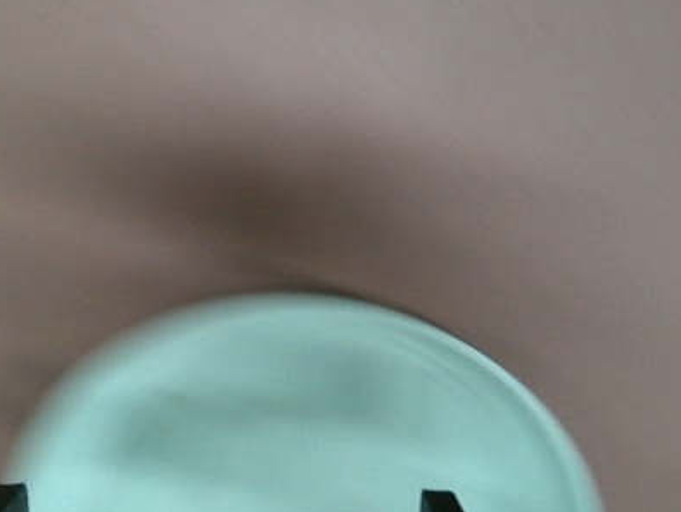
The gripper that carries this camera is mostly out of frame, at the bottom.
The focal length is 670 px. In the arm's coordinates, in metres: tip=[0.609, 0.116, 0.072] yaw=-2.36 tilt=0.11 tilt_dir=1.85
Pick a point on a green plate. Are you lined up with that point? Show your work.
Green plate: pixel (235, 414)
Going straight down, the gripper lands at: (251, 391)
Offset right in the picture ≈ -0.006 m
Offset up in the picture ≈ -0.010 m
Picture right, in the arm's axes = (cos(yaw), sin(yaw)) = (cos(-2.36), sin(-2.36)) = (-0.710, -0.704)
Picture up, in the arm's axes = (-sin(yaw), cos(yaw)) = (0.704, -0.710)
Move = offset right × picture right + offset up × picture up = -0.006 × (-0.710, -0.704) + (-0.010) × (0.704, -0.710) = (-0.003, 0.011) m
New position = tip + move = (0.609, 0.116) + (-0.003, 0.011) = (0.606, 0.127) m
Distance to move = √((-0.003)² + 0.011²) = 0.011 m
Lined up (within 0.02 m)? 0.011 < 0.02, so yes
